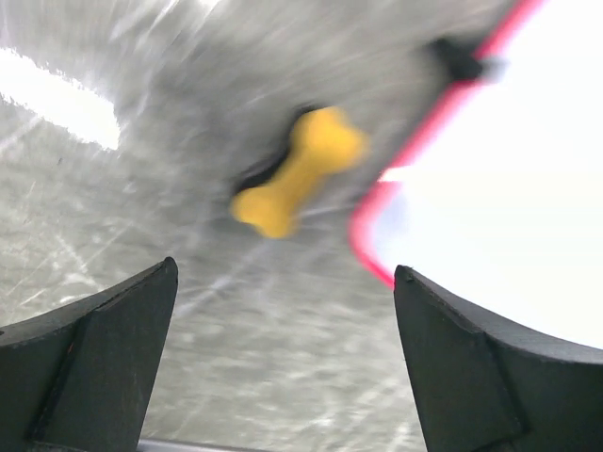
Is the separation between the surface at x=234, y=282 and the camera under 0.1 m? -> No
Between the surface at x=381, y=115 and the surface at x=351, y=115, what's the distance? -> It's about 0.019 m.
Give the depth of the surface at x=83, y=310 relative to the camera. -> Maybe 0.090 m.
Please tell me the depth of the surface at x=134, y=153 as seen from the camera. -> Around 0.186 m.
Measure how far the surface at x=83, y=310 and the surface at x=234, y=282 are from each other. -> Around 0.151 m.
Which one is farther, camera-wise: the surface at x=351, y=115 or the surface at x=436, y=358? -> Looks like the surface at x=351, y=115.
